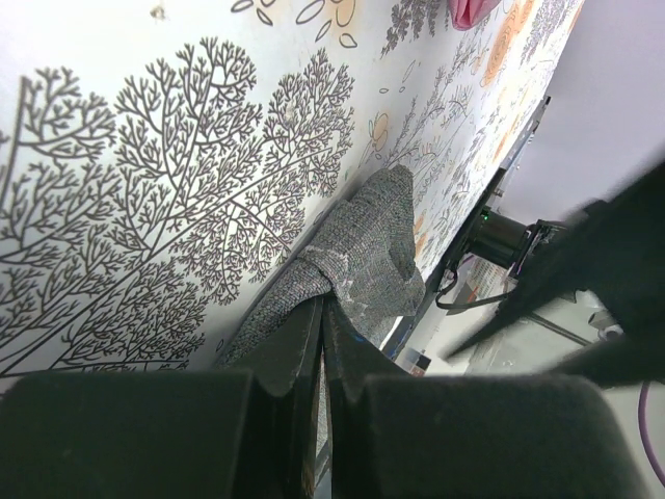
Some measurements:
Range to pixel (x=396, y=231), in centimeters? 16 cm
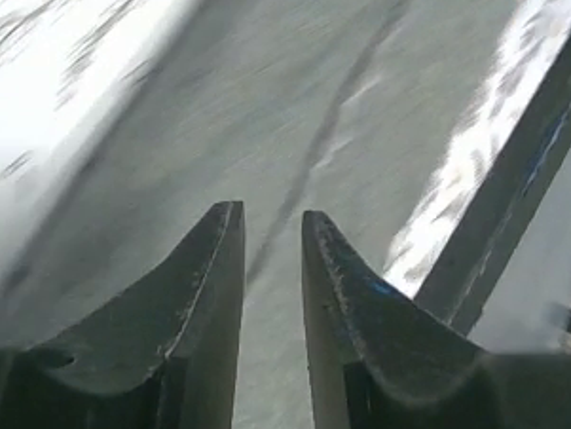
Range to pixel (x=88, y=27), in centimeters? 14 cm
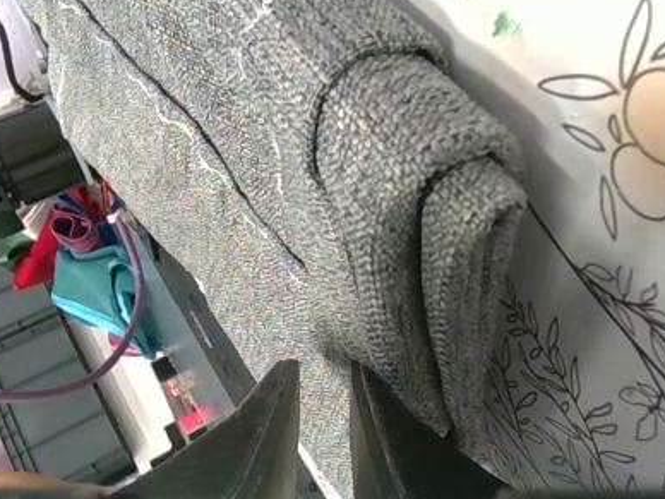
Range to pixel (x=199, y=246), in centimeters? 22 cm
